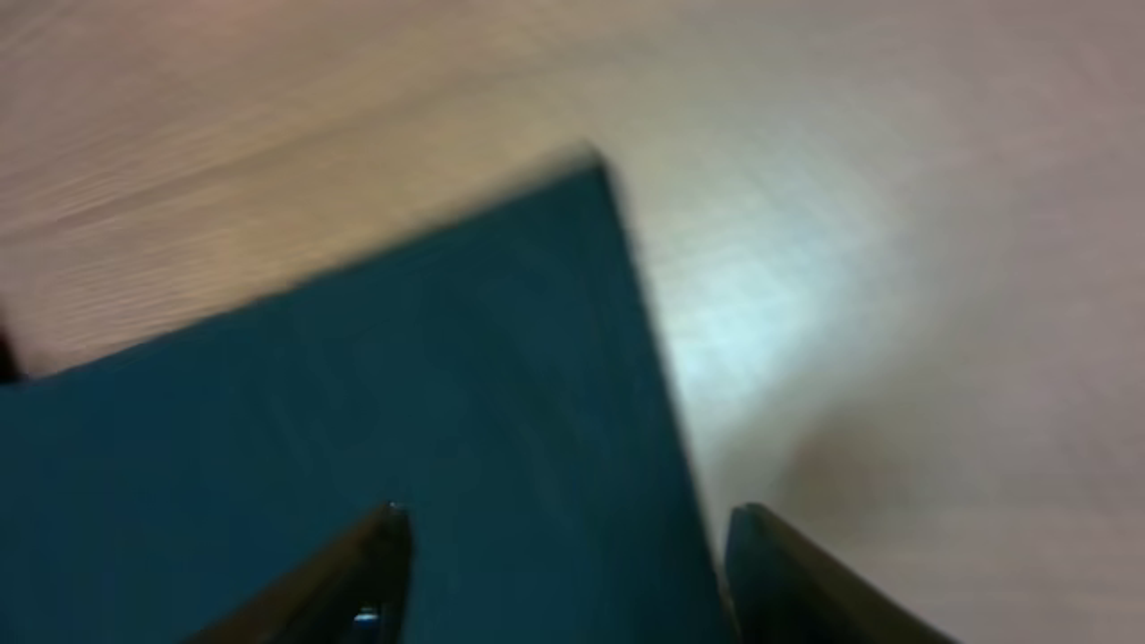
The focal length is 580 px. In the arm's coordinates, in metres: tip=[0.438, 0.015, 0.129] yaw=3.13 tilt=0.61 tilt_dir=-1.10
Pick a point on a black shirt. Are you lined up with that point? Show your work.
Black shirt: pixel (358, 394)
Going straight down, the gripper lands at: (679, 445)
Error right in the image ≈ -0.151 m
Error up in the image ≈ 0.018 m
Image right, in the arm's axes = (cos(yaw), sin(yaw)) = (cos(3.13), sin(3.13)) = (-1.000, 0.012)
Image up, in the arm's axes = (-sin(yaw), cos(yaw)) = (-0.012, -1.000)
Move = error right · image right + error up · image up = -0.151 · (-1.000, 0.012) + 0.018 · (-0.012, -1.000) = (0.151, -0.020) m
Goal = tip + move = (0.438, 0.015) + (0.151, -0.020) = (0.589, -0.005) m
Length of the move = √(0.151² + (-0.020)²) = 0.152 m
Lined up (within 0.02 m)? 0.152 ≥ 0.02, so no
